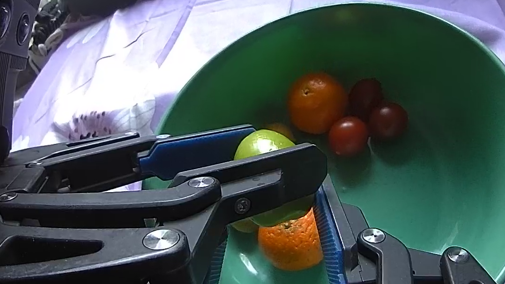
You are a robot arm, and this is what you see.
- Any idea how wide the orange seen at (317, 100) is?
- 0.042 m.
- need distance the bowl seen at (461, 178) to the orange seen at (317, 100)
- 0.107 m.
